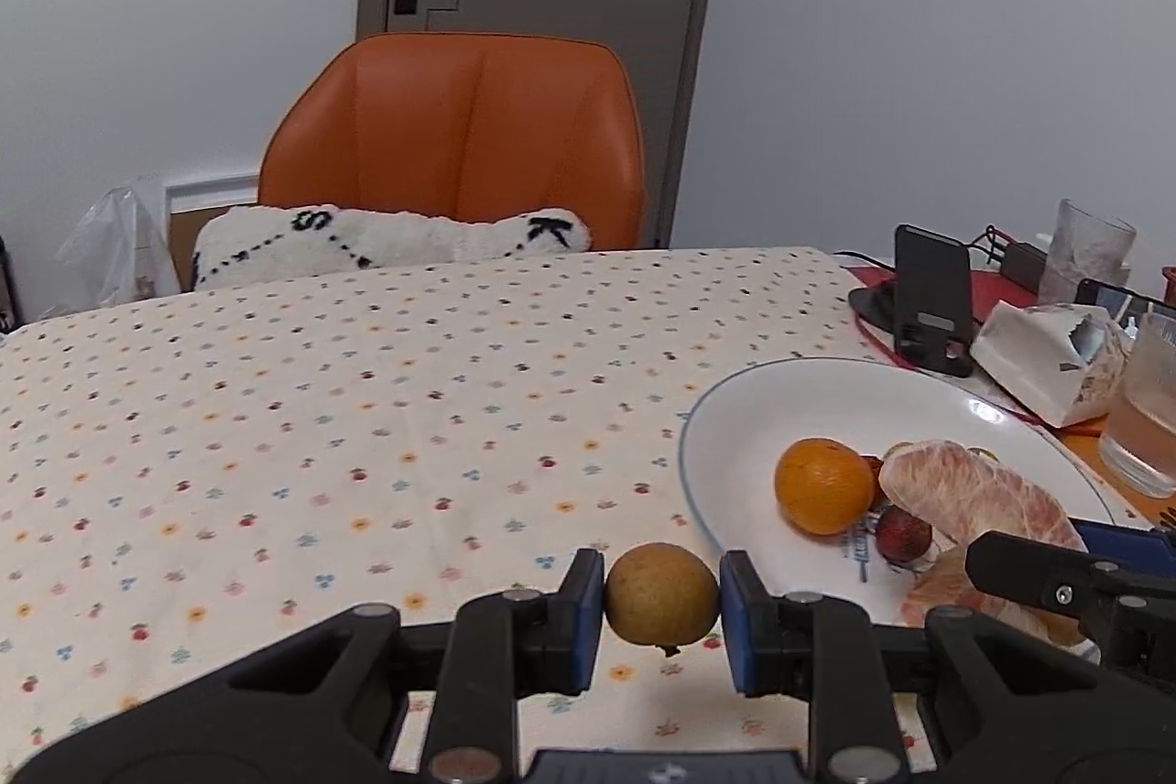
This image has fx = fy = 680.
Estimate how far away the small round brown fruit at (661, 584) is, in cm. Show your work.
Actual size ~ 2.3 cm
Endpoints: (661, 543), (661, 647)
Size in pixels = 647 - 543 = 104 px
Depth = focal length * actual size / size in pixels = 680 * 2.3 / 104 = 15.0 cm
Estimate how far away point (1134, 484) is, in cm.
36.7
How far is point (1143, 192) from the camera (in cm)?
70.7
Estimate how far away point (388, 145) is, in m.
0.738
